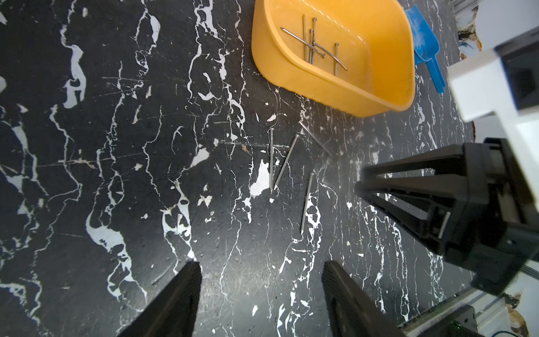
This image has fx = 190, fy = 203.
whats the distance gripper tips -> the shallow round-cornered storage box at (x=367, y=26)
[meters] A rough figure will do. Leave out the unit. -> 0.37
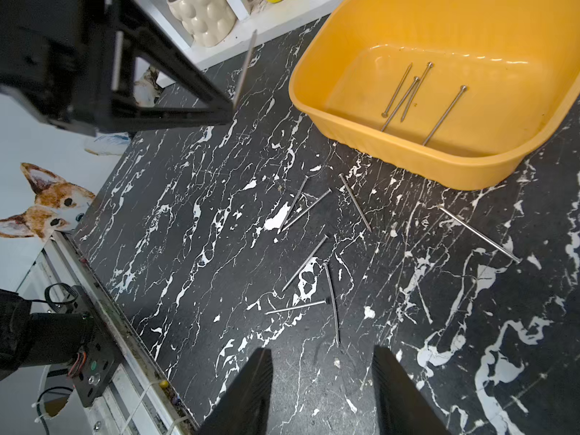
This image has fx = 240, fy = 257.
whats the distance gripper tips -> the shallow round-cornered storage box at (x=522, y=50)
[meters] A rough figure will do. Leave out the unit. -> 0.31
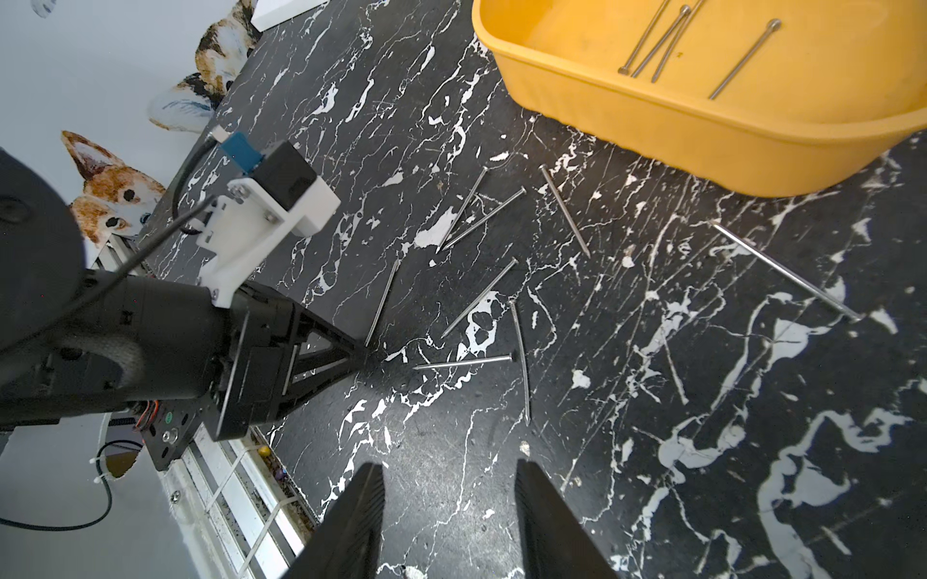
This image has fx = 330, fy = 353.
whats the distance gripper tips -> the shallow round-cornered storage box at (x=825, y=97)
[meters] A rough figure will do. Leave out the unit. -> 0.27
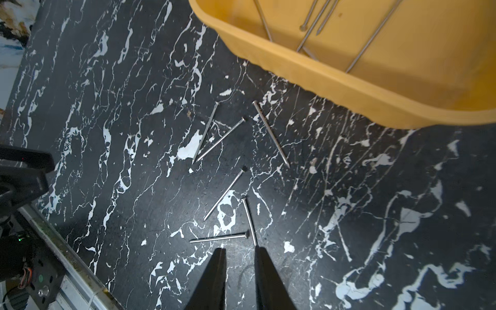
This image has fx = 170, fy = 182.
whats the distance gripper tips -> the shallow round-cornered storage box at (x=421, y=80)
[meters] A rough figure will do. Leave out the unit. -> 0.19
